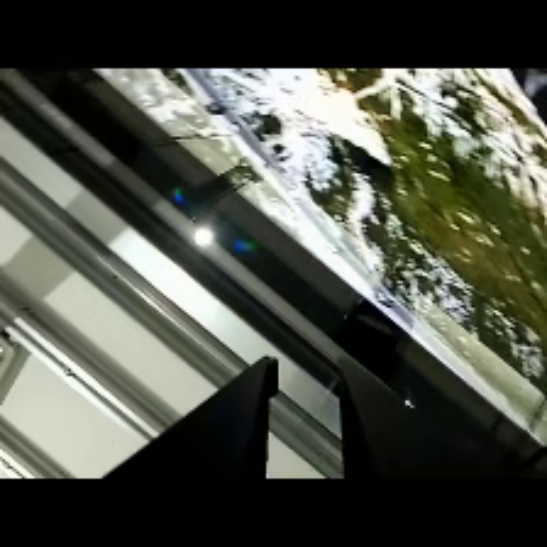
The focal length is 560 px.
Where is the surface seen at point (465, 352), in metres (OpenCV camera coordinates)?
(0.156, 0.034, 0.384)

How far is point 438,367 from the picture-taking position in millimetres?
397

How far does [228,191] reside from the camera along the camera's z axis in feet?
1.242

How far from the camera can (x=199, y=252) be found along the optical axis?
39.0 centimetres

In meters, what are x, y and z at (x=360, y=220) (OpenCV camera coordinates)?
(0.081, -0.055, 0.368)

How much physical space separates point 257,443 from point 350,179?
0.257 metres

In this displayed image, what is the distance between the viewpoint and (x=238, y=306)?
15.62 inches

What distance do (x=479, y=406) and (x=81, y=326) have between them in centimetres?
29.8

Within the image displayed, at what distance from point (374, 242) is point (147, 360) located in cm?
18.7

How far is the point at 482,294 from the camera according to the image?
368 mm

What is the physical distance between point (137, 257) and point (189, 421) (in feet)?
0.951

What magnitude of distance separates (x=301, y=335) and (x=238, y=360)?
0.164 feet

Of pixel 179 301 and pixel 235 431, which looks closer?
pixel 235 431

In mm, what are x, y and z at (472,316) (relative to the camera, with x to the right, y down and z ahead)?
(157, 8, 374)

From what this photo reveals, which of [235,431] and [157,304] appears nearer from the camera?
[235,431]

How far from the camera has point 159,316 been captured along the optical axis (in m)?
0.411

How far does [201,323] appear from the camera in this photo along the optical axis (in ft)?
1.335

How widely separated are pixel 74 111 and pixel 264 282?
0.173m

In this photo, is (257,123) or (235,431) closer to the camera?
(235,431)

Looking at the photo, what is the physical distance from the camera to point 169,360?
41.9cm

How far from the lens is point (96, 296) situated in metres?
0.413
